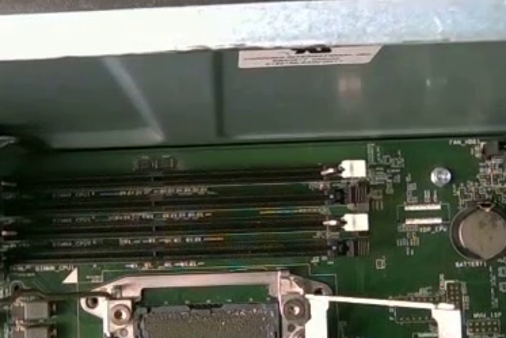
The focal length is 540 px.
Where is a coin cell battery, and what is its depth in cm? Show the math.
Pixel: (476, 234)
Edges: (480, 204), (480, 259)
Size in the image = 259 − 204 = 55 px
Physical size ≈ 2.2 cm
Distance = focal length × physical size / size in the image = 540 × 2.2 / 55 = 21.6 cm
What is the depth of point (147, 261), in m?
0.223
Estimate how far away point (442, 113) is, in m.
0.183
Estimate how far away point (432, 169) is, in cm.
22.3
